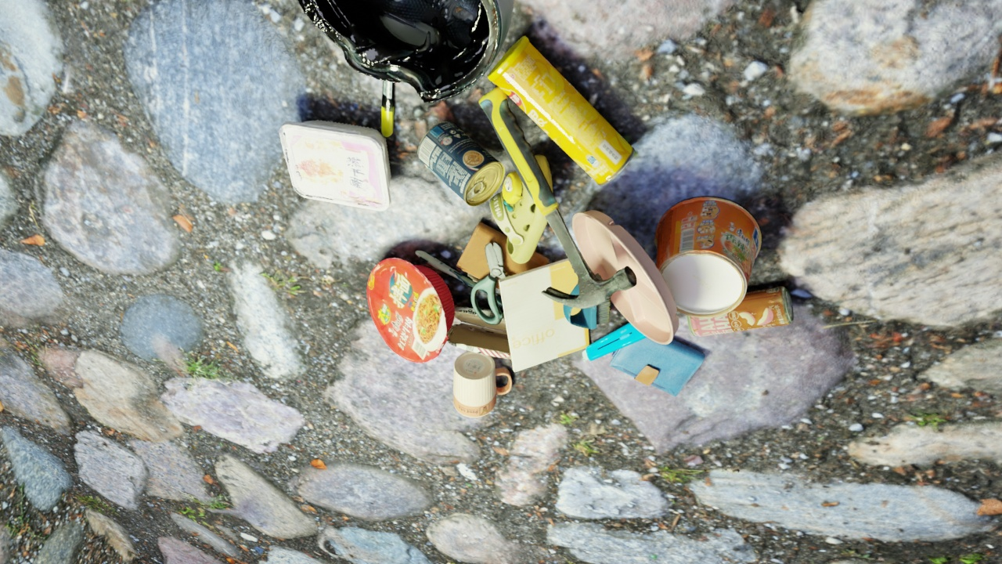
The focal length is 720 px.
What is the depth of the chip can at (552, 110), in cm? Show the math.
Opposite edges: (504, 54), (620, 171)
True size across the line of sight ~ 21.9 cm
Size in the image = sqrt((620 - 504)**2 + (171 - 54)**2) = 165 px
Depth = focal length * true size / size in the image = 720 * 21.9 / 165 = 95.6 cm
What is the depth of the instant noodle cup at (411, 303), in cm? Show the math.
Opposite edges: (410, 262), (410, 361)
True size across the line of sight ~ 17.4 cm
Size in the image = 361 - 262 = 99 px
Depth = focal length * true size / size in the image = 720 * 17.4 / 99 = 126.5 cm
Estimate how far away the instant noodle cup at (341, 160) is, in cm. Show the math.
Opposite edges: (286, 164), (389, 164)
True size across the line of sight ~ 16.3 cm
Size in the image = 389 - 286 = 103 px
Depth = focal length * true size / size in the image = 720 * 16.3 / 103 = 113.9 cm
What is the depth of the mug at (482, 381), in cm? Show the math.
Opposite edges: (476, 352), (476, 417)
True size across the line of sight ~ 12.5 cm
Size in the image = 417 - 352 = 65 px
Depth = focal length * true size / size in the image = 720 * 12.5 / 65 = 138.5 cm
